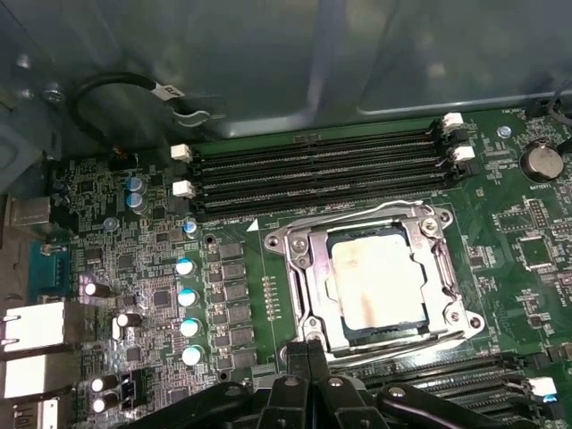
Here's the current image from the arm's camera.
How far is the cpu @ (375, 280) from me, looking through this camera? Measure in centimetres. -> I'd say 17.3 centimetres.
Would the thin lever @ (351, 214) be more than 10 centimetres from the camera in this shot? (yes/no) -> Yes.
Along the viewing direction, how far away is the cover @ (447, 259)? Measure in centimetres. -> That's 18.0 centimetres.
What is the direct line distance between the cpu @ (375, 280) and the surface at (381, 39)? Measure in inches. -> Approximately 4.3 inches.
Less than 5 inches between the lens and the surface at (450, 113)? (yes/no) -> No.
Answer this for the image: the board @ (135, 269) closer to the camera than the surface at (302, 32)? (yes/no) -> No.
